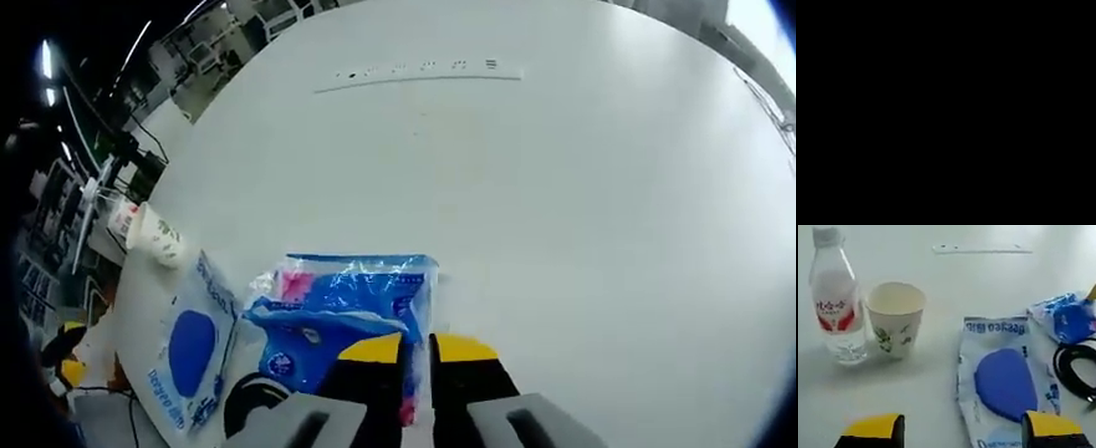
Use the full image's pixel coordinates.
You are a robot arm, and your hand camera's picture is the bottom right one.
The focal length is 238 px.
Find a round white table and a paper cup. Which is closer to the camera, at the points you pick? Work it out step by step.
Round white table: pixel (968, 280), depth ≈ 48.4 cm
Paper cup: pixel (894, 315), depth ≈ 24.7 cm
Compare the depths: 24.7 < 48.4
Closer to the camera: paper cup
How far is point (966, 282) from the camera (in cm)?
47.3
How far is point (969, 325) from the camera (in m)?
0.349
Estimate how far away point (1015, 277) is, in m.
0.527
